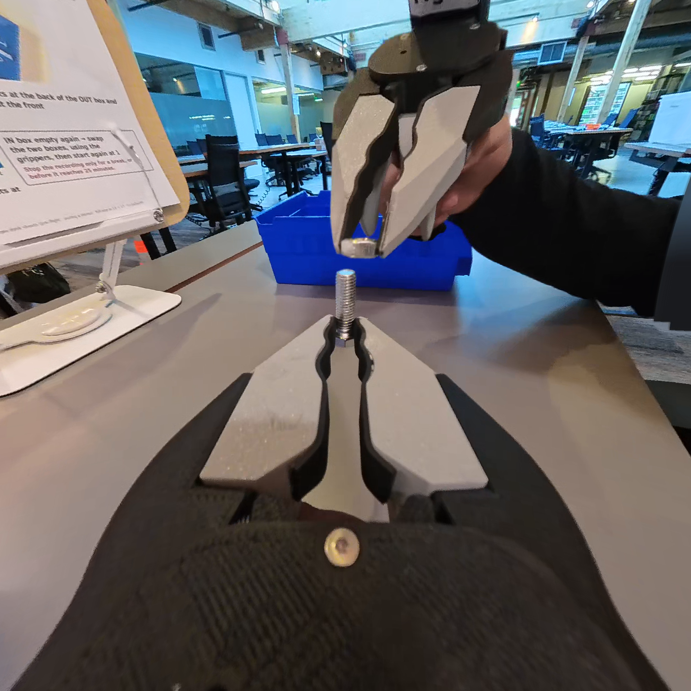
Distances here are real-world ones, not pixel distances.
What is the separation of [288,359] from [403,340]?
0.234m

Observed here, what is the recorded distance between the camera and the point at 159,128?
0.354m

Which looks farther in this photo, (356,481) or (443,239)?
(443,239)

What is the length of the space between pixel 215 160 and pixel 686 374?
343.8cm

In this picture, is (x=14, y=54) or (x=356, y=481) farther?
(x=14, y=54)

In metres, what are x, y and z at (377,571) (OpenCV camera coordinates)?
(0.005, 0.037, 0.047)

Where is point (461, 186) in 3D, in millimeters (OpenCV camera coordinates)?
(86, -118, 216)

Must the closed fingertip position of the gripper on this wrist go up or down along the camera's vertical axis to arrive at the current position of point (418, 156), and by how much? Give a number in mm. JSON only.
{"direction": "up", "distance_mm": 73}

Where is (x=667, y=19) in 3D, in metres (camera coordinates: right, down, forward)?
(5.502, -5.557, 4.949)

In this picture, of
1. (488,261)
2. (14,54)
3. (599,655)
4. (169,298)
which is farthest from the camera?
(488,261)

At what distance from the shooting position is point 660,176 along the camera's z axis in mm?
2498

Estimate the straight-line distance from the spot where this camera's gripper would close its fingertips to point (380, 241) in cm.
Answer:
4.2

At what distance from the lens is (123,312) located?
1.315 feet

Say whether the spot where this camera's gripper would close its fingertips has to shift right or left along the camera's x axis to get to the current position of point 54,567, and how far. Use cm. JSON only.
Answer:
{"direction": "left", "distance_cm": 16.2}

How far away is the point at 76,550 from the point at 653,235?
0.495m

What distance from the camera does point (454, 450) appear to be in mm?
71

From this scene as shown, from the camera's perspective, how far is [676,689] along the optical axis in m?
0.116

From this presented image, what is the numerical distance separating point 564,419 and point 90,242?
17.87 inches

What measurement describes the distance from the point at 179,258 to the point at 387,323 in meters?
0.486

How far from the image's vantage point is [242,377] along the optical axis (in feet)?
0.310

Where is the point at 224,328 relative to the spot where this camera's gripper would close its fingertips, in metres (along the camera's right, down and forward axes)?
(-0.150, -0.007, 0.207)

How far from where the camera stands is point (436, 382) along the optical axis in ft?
0.302

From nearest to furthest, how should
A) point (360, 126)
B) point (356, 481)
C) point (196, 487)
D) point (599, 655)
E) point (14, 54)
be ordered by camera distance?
1. point (599, 655)
2. point (196, 487)
3. point (360, 126)
4. point (356, 481)
5. point (14, 54)

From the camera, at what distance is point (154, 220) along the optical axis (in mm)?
336

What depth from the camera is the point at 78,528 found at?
17.8cm

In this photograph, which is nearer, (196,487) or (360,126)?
(196,487)

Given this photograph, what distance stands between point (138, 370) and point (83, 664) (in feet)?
1.046
